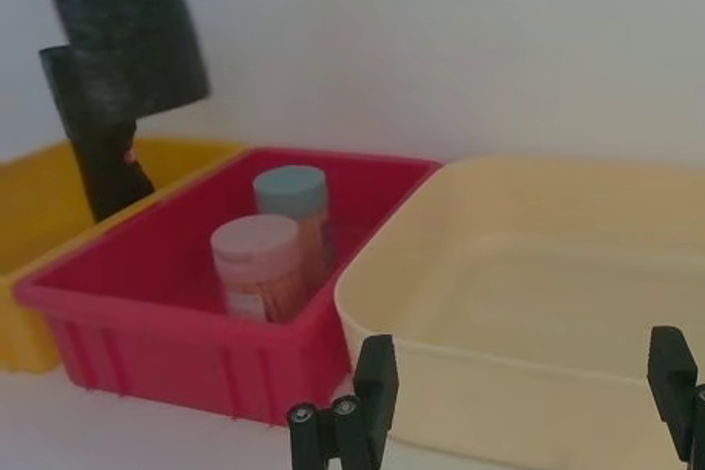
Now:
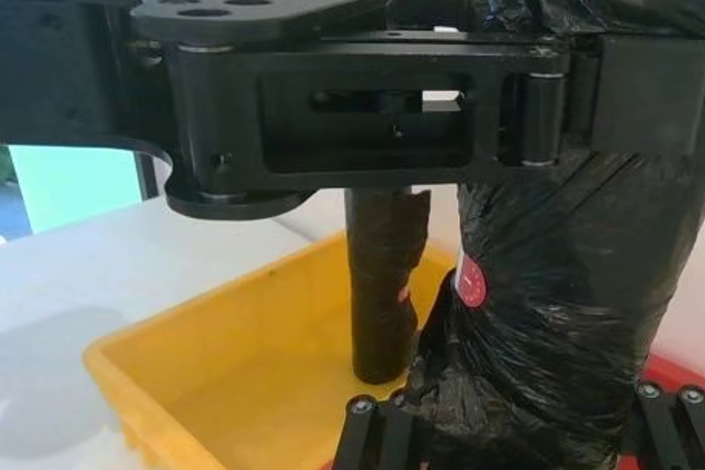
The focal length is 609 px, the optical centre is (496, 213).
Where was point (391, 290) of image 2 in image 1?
[115, 151]
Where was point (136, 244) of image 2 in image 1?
out of view
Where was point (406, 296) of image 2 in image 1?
[134, 161]
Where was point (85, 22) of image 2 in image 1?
out of view
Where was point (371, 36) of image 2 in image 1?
out of view
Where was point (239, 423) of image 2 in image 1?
out of view
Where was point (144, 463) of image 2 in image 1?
out of view
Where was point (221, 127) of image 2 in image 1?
out of view
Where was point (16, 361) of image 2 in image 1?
out of view
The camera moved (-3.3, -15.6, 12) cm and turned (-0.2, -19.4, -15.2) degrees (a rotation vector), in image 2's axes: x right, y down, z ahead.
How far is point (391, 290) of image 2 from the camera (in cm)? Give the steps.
Match in image 1: (115, 151)
Lens distortion: small
With the camera's turn undone = (115, 151) rotated by (0.2, 19.4, 15.2) degrees = (382, 97)
Parallax in y = 97 - 290 = -193 px
Pixels from centre = 97 - 213 = -116 px
Depth = (focal length · move down - pixels from centre · move ahead) / parallax = (609 · (-15.6) - (-116) · 12) / (-193) = (-9500.4 - (-1392)) / (-193) = -8108.4 / (-193) = 42.0 cm
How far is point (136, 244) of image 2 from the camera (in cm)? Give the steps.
Match in image 1: out of view, so can't triangulate
Estimated depth ≈ 58.4 cm
